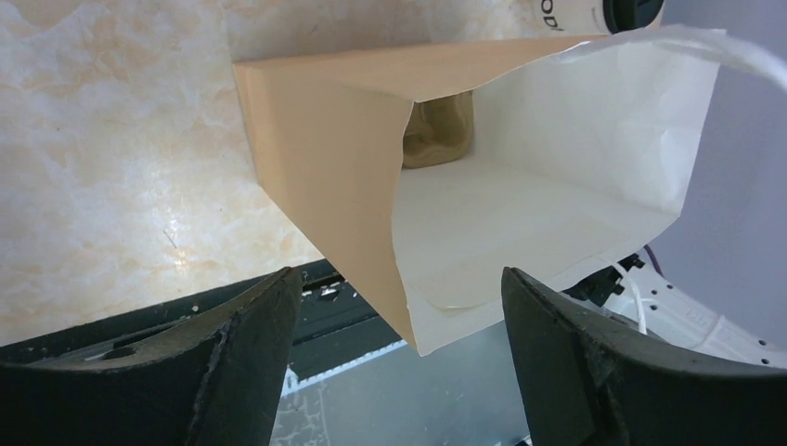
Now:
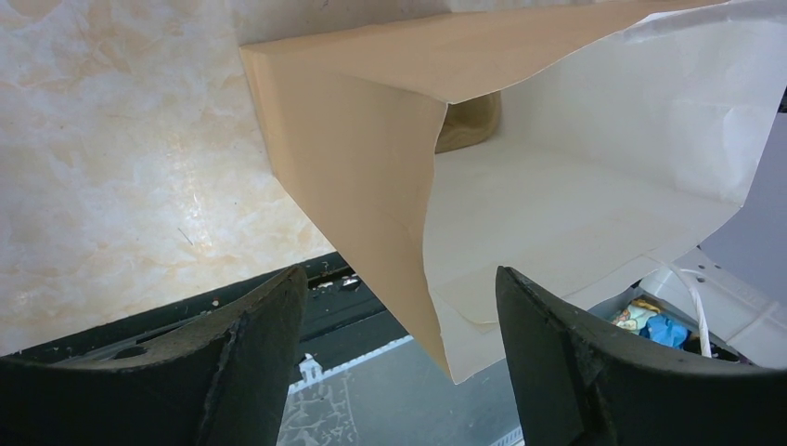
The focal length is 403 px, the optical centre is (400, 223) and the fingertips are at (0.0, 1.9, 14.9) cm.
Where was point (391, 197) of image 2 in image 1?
[366, 187]
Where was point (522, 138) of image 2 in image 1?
[491, 157]
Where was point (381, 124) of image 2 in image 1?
[360, 124]
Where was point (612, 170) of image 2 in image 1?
[569, 185]
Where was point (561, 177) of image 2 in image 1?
[524, 191]
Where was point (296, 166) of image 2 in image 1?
[284, 169]
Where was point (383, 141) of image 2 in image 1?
[361, 138]
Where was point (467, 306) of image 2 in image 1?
[435, 295]
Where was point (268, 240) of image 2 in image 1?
[251, 247]
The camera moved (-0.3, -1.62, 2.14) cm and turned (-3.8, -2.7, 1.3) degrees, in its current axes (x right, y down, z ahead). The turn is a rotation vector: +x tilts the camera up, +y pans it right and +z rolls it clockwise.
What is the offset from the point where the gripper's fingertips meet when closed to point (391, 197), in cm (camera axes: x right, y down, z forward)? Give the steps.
Match in image 1: (366, 187)
Lens distortion: small
Without the rotation = (366, 187) rotated by (3.8, 2.7, -1.3) degrees = (384, 161)
Parallax in y = 161 - 197 = -36 px
Pixels from centre = 161 - 223 = -62 px
Depth = (focal length · move down - pixels from centre · move ahead) / parallax = (403 · (-1.62) - (-62) · 2.14) / (-36) = (-652.86 - (-132.68)) / (-36) = -520.18 / (-36) = 14.4 cm
Right of the camera = (x - centre x) · depth / focal length = (391 - 400) · 14.4 / 403 = -0.3 cm
Down from the camera = (y - centre y) · depth / focal length = (197 - 223) · 14.4 / 403 = -0.9 cm
From the fingertips = (right, down, depth) - fingertips = (-0.3, -0.9, 14.4) - (0.0, 1.9, 14.9) = (-0.3, -2.8, -0.5) cm
Between the fingers? no
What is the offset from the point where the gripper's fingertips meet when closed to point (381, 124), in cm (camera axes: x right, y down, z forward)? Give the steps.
Match in image 1: (360, 124)
Lens distortion: small
Without the rotation = (360, 124) rotated by (3.8, 2.7, -1.3) degrees = (376, 96)
Parallax in y = 96 - 124 = -28 px
Pixels from centre = 96 - 223 = -127 px
Depth = (focal length · move down - pixels from centre · move ahead) / parallax = (403 · (-1.62) - (-127) · 2.14) / (-28) = (-652.86 - (-271.78)) / (-28) = -381.08 / (-28) = 13.6 cm
Right of the camera = (x - centre x) · depth / focal length = (381 - 400) · 13.6 / 403 = -0.6 cm
Down from the camera = (y - centre y) · depth / focal length = (124 - 223) · 13.6 / 403 = -3.3 cm
From the fingertips = (right, down, depth) - fingertips = (-0.6, -3.3, 13.6) - (0.0, 1.9, 14.9) = (-0.6, -5.2, -1.3) cm
Between the fingers? no
